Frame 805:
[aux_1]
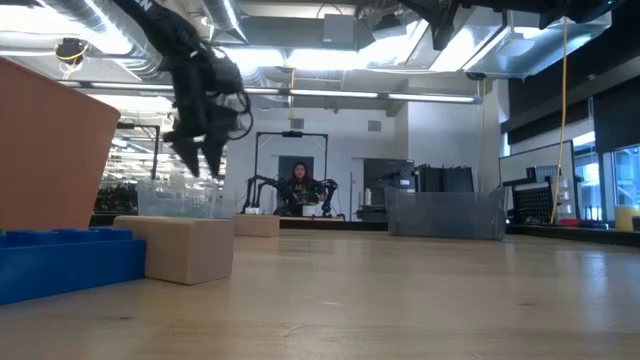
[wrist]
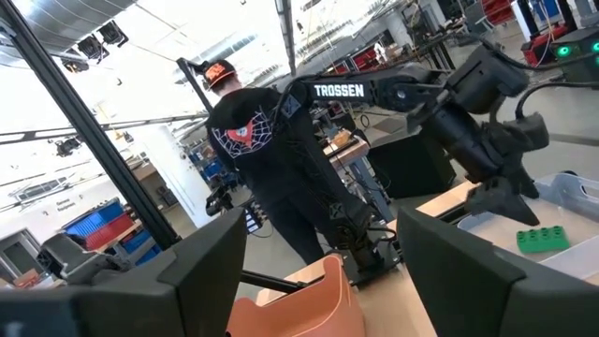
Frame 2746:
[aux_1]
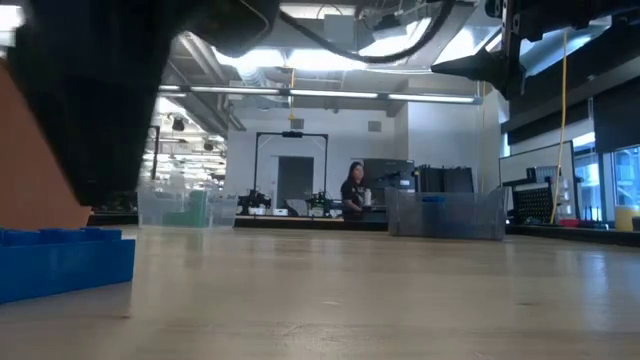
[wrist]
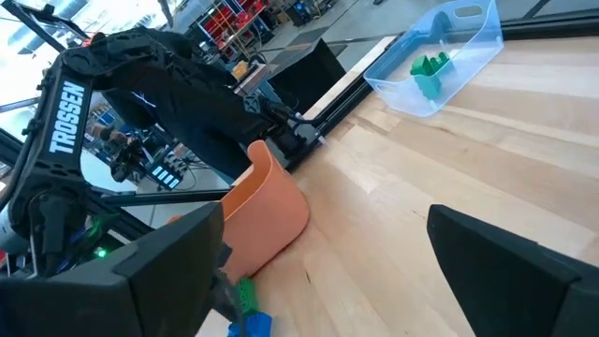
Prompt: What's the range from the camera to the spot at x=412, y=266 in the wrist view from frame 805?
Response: 3.7 inches

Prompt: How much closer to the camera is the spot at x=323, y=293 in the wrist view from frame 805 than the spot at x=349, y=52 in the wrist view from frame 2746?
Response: 107.5 inches

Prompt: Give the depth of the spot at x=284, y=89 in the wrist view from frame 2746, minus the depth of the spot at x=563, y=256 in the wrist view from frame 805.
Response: 82.5 inches

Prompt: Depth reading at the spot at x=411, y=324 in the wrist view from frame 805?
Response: 19.4 inches

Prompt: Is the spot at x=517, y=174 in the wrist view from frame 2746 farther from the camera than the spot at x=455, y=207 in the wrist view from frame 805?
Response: no

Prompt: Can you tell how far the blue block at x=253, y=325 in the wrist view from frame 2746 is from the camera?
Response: 15.6 inches

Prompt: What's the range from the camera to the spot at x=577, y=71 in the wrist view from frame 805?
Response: 105.0 inches

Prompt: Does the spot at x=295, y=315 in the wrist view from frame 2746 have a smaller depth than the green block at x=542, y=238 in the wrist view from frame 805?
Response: yes

